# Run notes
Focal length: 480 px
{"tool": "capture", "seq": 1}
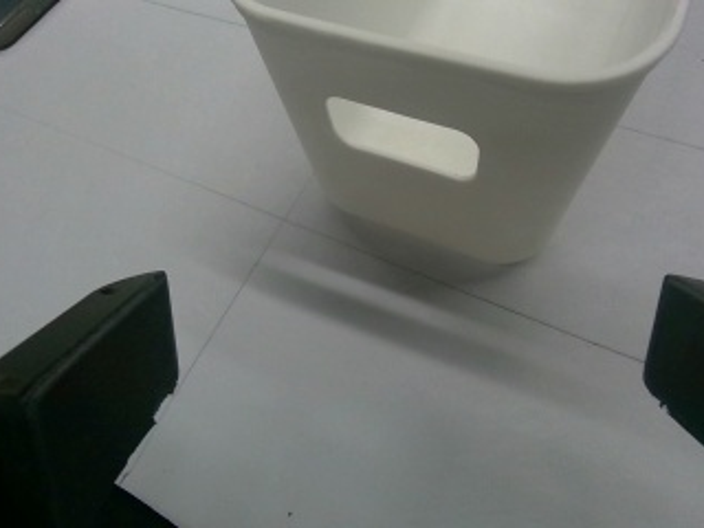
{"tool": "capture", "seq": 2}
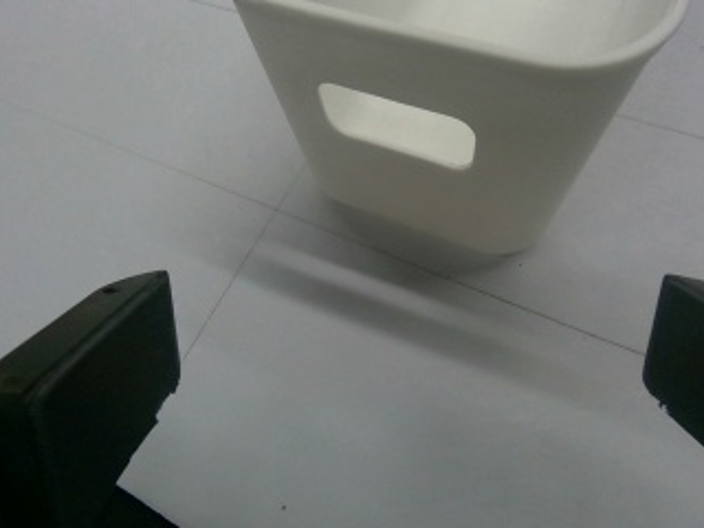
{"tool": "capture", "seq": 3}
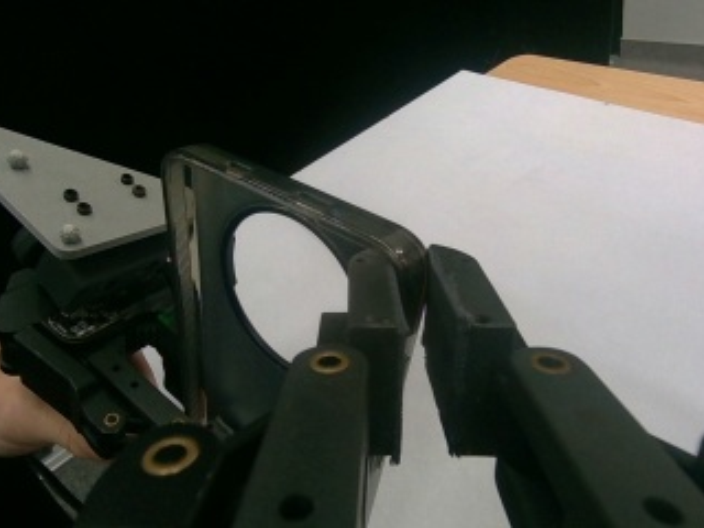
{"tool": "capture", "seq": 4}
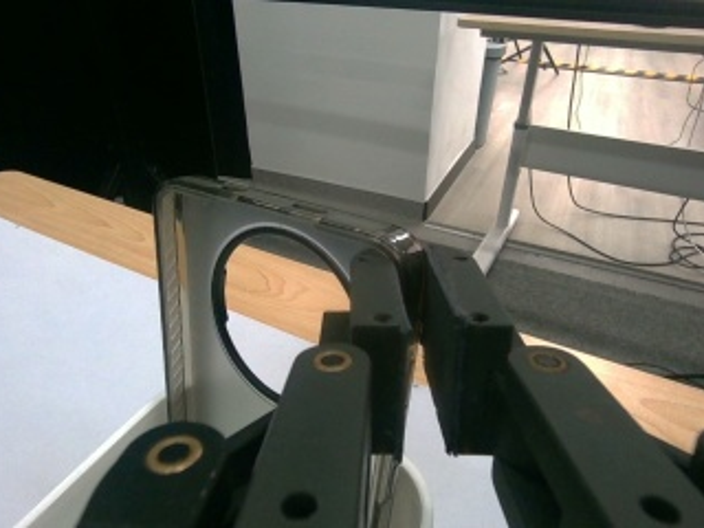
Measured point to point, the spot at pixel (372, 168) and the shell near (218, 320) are 1618 millimetres apart.
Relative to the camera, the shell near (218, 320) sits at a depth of 152 millimetres.
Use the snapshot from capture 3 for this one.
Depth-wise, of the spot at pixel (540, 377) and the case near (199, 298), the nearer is the spot at pixel (540, 377).
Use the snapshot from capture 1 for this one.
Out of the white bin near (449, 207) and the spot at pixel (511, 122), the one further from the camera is the white bin near (449, 207).
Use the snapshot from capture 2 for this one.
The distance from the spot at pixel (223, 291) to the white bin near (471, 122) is 113 millimetres.
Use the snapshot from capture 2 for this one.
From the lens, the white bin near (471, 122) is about 102 millimetres away.
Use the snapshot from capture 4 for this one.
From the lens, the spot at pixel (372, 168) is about 1724 millimetres away.
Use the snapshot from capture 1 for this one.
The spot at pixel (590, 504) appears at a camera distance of 138 millimetres.
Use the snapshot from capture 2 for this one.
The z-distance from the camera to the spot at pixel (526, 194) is 123 millimetres.
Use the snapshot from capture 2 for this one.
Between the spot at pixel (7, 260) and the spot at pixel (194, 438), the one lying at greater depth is the spot at pixel (7, 260).
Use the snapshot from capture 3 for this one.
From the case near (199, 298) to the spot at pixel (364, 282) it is 84 millimetres.
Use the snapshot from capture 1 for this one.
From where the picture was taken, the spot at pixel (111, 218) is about 204 millimetres away.
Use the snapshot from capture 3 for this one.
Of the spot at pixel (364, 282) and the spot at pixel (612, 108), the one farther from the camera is the spot at pixel (612, 108).
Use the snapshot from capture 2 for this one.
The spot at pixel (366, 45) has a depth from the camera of 94 millimetres.
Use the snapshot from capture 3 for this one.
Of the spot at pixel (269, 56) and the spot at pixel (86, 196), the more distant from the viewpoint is the spot at pixel (269, 56).
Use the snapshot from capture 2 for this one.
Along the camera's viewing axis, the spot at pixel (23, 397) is 54 millimetres out.
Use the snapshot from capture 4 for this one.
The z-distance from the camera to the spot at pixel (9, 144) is 1178 millimetres.
